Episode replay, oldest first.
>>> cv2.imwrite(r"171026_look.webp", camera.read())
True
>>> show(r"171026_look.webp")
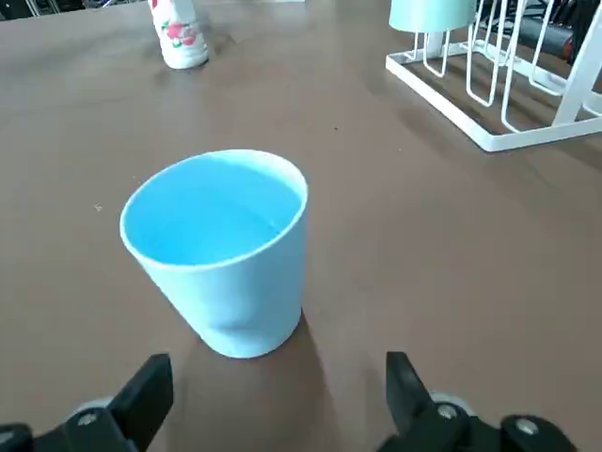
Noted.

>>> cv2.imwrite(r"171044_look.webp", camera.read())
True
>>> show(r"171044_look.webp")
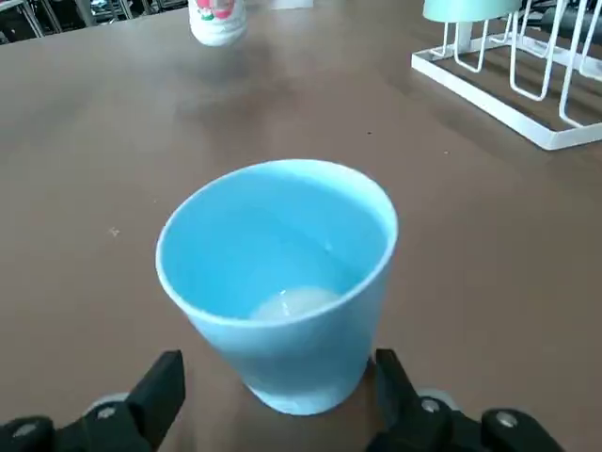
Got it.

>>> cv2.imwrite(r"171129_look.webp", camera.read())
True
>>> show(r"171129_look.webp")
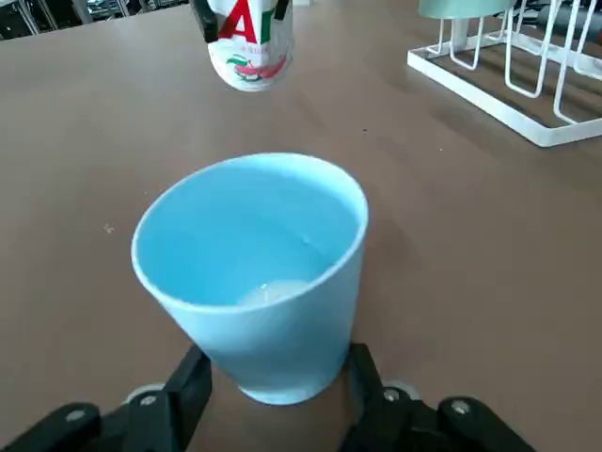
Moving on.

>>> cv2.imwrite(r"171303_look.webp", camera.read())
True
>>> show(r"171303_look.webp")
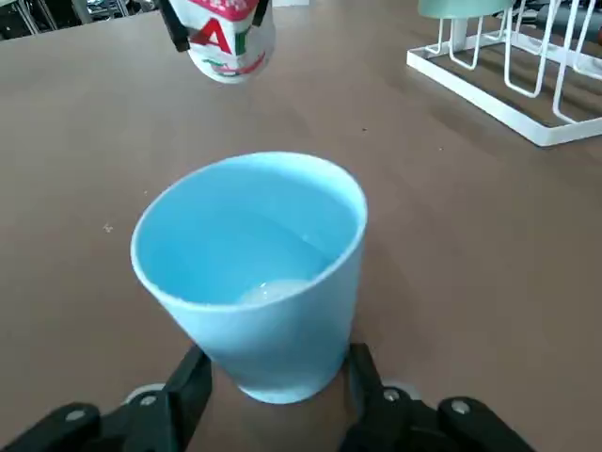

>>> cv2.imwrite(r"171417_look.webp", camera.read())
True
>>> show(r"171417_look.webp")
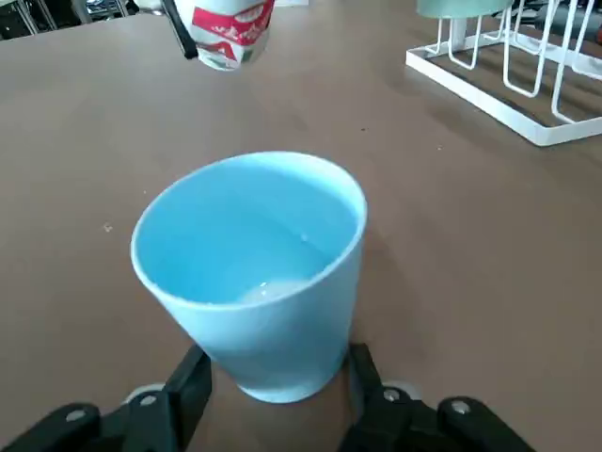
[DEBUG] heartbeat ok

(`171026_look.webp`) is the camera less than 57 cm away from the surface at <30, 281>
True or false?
True.
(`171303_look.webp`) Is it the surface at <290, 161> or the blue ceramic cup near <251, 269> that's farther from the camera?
The blue ceramic cup near <251, 269>.
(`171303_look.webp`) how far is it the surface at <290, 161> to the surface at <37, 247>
21.9 cm.
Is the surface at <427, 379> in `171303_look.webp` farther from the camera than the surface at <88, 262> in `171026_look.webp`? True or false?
False.
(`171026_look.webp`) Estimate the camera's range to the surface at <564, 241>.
22.5 cm.
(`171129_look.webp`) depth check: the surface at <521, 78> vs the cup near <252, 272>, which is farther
The surface at <521, 78>.
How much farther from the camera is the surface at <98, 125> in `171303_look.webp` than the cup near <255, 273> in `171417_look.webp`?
23.4 cm.
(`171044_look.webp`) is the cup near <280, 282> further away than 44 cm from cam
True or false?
False.
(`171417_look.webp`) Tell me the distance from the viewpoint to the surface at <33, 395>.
17.0 cm.
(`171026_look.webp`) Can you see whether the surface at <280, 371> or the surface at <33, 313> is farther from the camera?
The surface at <33, 313>.
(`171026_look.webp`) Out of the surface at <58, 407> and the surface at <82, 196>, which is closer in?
The surface at <58, 407>.
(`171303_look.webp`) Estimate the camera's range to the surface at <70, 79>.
56.4 cm.
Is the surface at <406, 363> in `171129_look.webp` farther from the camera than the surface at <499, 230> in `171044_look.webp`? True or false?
False.
